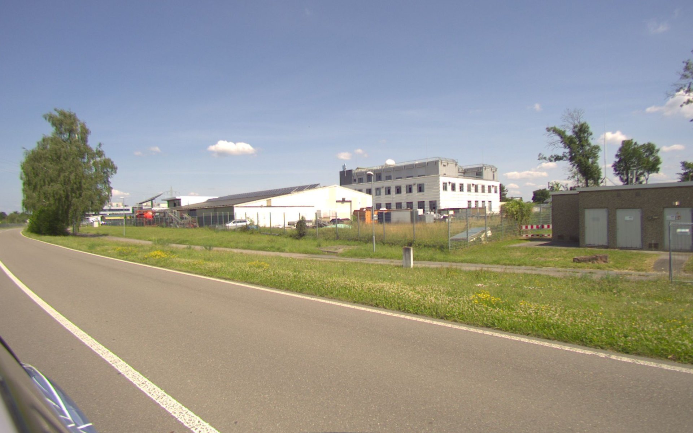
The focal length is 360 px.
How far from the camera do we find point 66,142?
45863 millimetres

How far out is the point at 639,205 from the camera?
60.9 feet

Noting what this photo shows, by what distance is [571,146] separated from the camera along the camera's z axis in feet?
203

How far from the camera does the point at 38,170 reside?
134ft

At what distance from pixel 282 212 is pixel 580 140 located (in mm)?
51782

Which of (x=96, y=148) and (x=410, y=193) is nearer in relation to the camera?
(x=96, y=148)

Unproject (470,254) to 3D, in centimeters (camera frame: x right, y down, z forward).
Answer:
(755, 221, 2093)

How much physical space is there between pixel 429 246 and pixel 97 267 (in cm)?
1711

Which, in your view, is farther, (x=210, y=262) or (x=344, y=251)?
(x=344, y=251)

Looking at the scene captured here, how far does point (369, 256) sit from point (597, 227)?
12723mm

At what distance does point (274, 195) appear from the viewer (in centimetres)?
6468

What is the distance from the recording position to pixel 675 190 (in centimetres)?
1754

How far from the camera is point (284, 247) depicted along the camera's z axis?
92.0 feet

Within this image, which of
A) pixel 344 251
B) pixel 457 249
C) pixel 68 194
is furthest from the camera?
pixel 68 194

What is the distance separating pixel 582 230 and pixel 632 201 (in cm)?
470

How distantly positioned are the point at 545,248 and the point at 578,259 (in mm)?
4048

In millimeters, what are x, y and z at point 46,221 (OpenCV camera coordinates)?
(-39610, 748, 48455)

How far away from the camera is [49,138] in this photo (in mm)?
43920

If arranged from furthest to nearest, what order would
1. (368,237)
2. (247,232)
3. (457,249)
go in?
(247,232) > (368,237) > (457,249)

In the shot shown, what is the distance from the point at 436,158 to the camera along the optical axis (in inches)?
2966

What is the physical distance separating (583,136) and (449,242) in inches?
2183

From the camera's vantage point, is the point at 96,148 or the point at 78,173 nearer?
the point at 78,173

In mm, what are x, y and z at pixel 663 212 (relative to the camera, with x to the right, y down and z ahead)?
(16008, -125, 17899)
